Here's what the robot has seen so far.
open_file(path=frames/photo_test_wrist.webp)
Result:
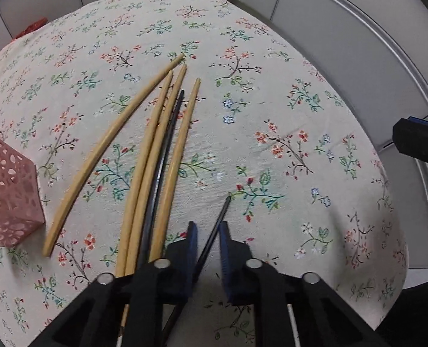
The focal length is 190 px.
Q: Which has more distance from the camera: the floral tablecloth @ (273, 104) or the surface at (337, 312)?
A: floral tablecloth @ (273, 104)
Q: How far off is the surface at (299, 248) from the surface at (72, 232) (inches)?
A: 7.0
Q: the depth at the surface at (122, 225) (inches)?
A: 4.5
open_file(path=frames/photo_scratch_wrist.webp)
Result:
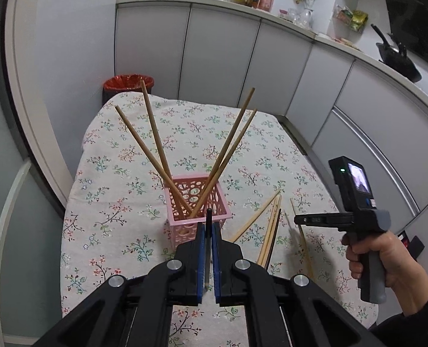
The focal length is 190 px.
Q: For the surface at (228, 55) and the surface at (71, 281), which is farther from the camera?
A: surface at (228, 55)
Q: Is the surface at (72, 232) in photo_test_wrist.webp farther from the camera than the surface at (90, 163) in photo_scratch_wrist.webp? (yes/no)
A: No
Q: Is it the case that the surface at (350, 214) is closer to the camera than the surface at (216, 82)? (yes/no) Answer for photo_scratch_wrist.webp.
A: Yes
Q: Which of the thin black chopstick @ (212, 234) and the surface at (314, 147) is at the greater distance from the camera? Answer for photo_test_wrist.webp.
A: surface at (314, 147)
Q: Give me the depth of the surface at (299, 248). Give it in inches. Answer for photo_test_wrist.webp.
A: 4.9
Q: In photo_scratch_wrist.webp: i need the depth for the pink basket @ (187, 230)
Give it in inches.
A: 8.9
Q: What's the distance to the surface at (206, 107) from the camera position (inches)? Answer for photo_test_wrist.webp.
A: 6.1
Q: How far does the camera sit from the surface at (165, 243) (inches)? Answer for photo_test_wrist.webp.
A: 4.6
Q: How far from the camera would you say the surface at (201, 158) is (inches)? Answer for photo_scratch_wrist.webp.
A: 17.2
